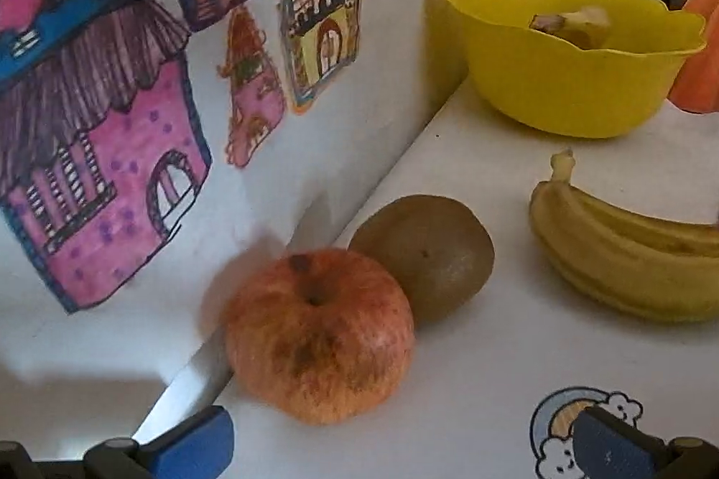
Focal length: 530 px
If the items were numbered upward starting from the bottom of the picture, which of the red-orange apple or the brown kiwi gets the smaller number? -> the red-orange apple
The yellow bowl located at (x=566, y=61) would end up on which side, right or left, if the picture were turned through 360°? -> right
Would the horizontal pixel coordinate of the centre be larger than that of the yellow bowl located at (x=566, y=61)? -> no
